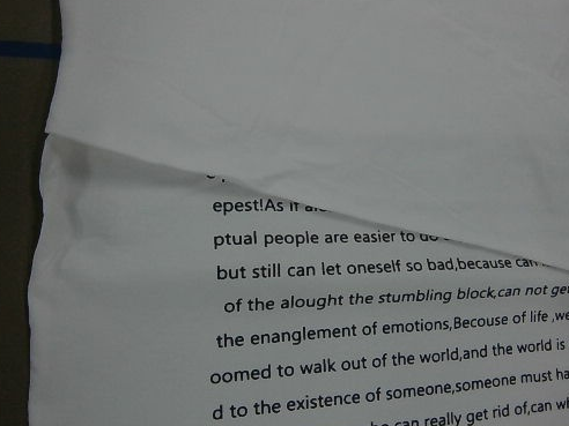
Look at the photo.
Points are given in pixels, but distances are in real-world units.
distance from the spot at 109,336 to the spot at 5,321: 5.9 cm
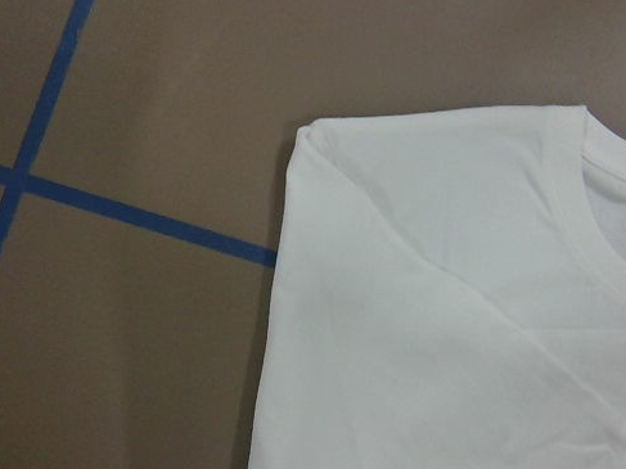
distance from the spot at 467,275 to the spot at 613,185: 11.9 cm
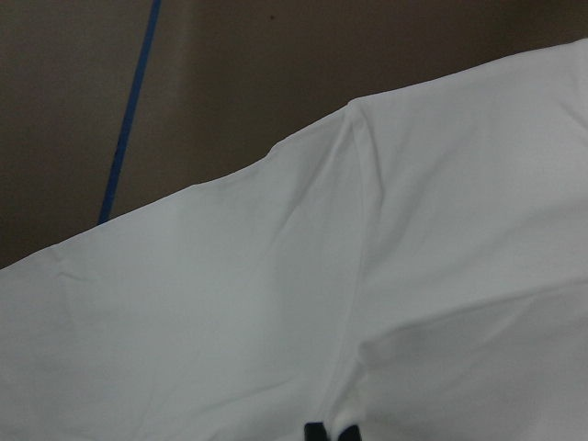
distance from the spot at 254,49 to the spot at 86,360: 28.5 cm
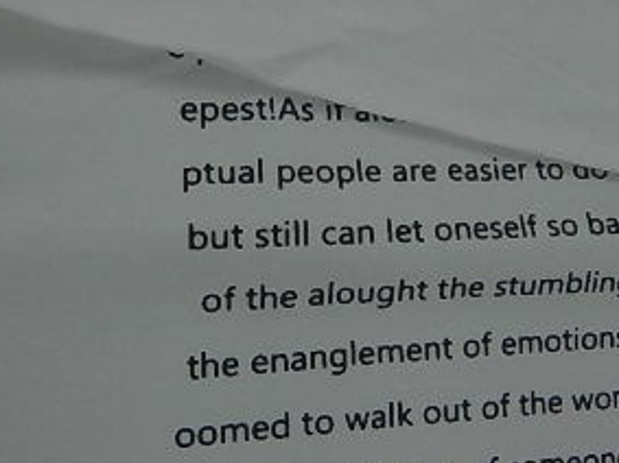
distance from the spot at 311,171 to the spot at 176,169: 4.8 cm
